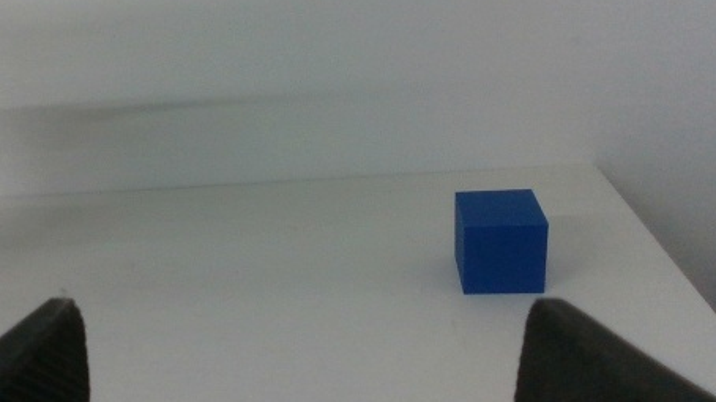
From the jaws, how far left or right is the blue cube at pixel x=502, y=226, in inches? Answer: Just about 5.4 inches to the right.
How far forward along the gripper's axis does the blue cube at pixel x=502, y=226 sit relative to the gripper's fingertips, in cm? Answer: Approximately 29.8 centimeters.
